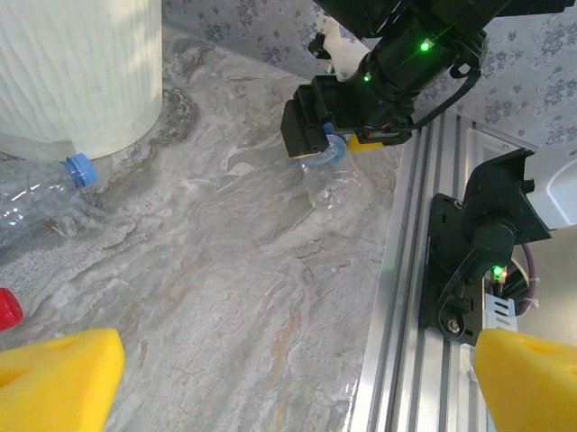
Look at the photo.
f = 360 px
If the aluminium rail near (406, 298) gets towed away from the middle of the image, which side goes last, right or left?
left
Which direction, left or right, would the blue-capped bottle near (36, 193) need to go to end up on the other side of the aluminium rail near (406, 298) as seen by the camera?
right
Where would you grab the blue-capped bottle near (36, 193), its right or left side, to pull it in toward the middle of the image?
right
